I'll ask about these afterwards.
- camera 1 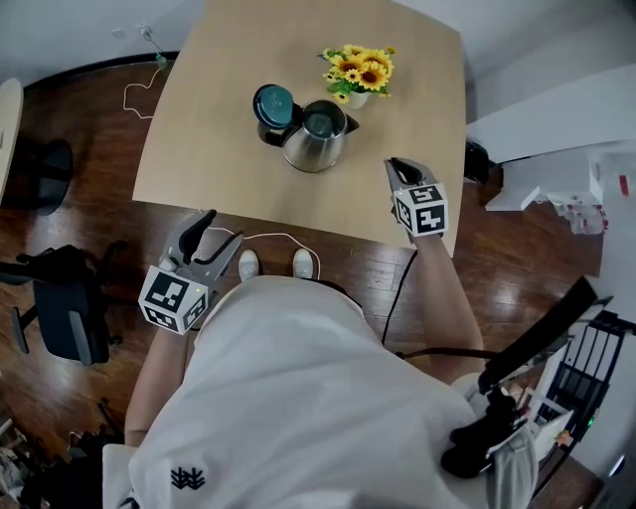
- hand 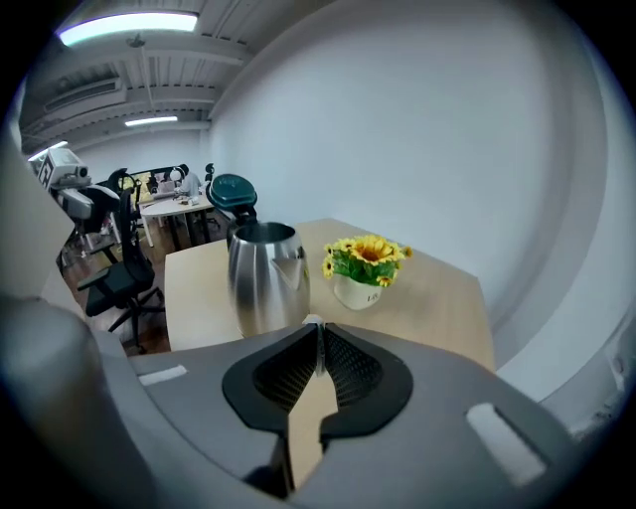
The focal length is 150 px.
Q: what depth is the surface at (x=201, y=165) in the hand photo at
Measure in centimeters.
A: 402.0cm
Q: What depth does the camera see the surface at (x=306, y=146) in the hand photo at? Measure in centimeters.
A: 110.0cm
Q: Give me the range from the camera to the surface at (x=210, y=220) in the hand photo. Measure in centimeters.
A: 301.7cm
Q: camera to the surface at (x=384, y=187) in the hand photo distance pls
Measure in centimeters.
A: 79.5cm
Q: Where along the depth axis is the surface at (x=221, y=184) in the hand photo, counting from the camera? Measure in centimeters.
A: 22.3cm
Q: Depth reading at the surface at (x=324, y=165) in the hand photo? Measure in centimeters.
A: 104.2cm
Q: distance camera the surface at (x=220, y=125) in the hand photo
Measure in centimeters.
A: 237.1cm
